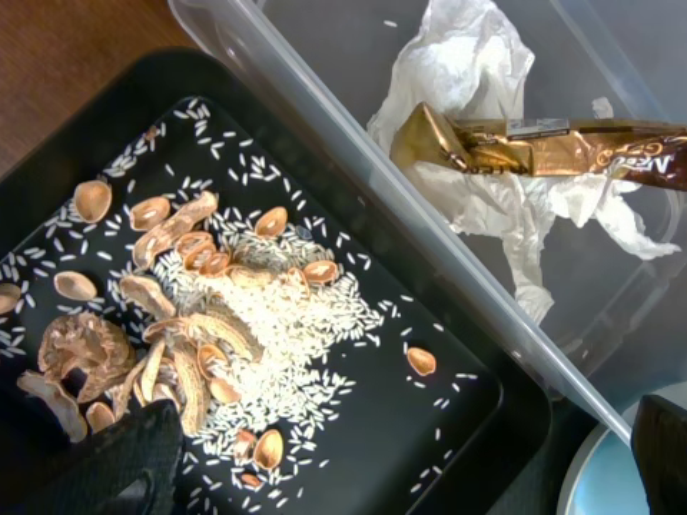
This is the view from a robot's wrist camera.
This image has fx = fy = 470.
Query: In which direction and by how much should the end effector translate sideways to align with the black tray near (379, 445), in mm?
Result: Probably 18 millimeters to the left.
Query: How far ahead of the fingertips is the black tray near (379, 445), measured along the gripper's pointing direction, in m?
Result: Approximately 0.124 meters.
